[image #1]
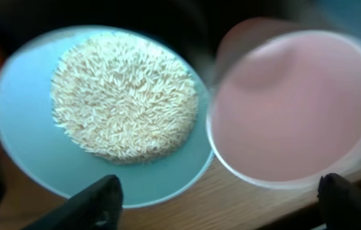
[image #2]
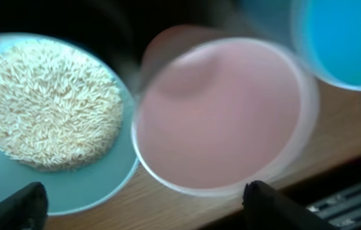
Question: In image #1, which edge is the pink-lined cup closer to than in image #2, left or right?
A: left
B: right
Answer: B: right

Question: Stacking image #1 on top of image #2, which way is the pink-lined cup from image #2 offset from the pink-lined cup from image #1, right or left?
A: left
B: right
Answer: A: left

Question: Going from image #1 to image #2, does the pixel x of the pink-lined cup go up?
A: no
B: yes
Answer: A: no

